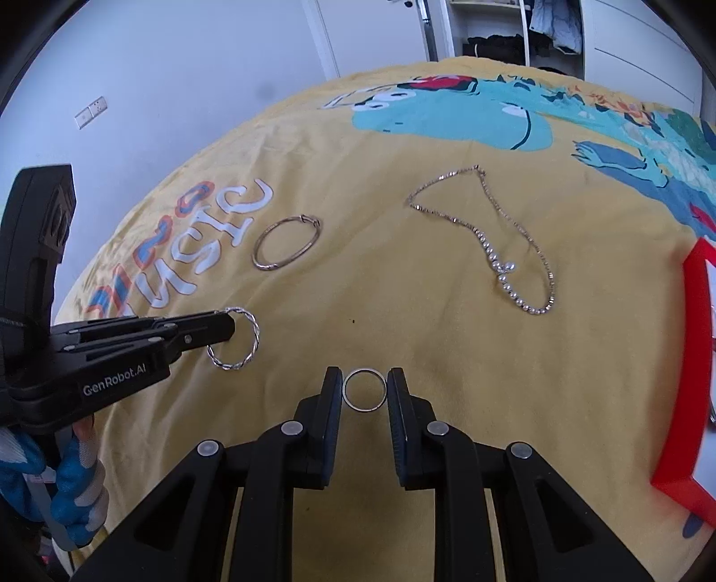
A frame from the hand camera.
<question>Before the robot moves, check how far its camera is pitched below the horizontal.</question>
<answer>about 51°</answer>
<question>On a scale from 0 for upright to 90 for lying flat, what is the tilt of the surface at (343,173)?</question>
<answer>about 90°</answer>
